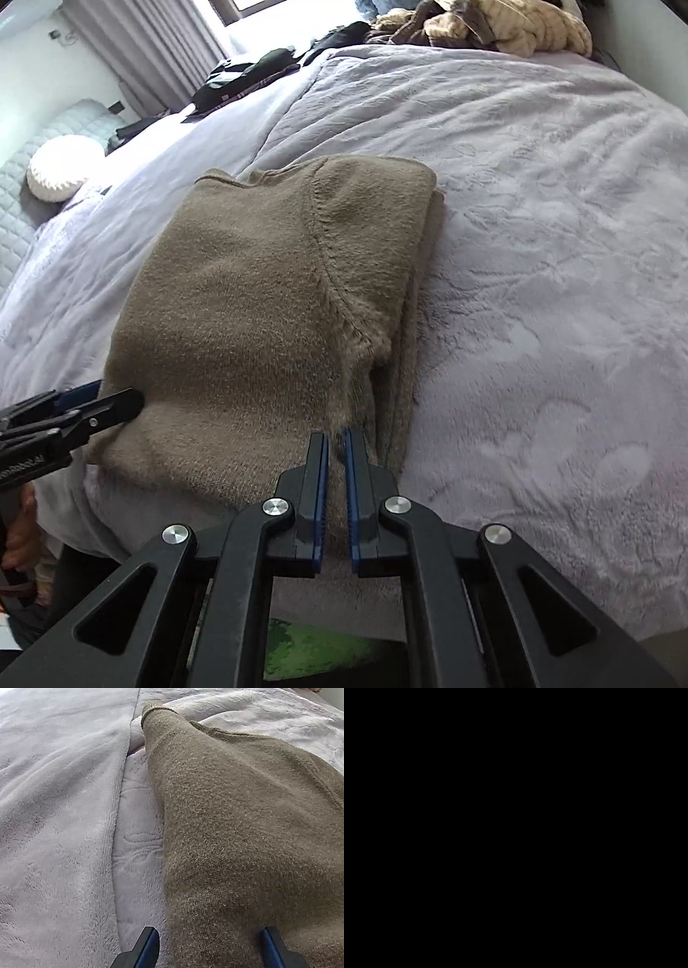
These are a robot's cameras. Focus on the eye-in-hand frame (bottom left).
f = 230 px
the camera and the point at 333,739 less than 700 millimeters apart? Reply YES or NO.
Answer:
YES
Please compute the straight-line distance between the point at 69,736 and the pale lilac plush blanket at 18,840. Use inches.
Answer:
approx. 6.7 inches
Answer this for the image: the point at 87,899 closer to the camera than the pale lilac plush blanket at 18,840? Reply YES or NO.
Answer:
YES
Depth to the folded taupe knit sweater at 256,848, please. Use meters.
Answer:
approx. 0.122 meters
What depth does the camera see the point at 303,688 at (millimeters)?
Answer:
approx. 692 millimeters
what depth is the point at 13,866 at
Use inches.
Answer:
approx. 5.8 inches
